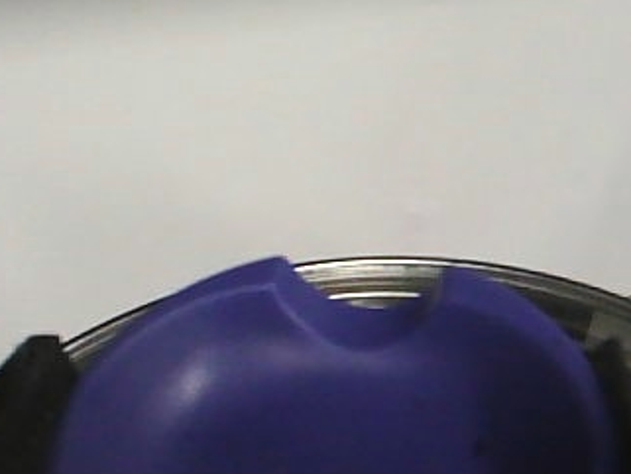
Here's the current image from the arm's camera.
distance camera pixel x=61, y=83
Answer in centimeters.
42 centimeters
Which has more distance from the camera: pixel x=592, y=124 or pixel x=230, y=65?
pixel x=592, y=124
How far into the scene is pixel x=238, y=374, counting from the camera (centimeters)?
11 centimeters
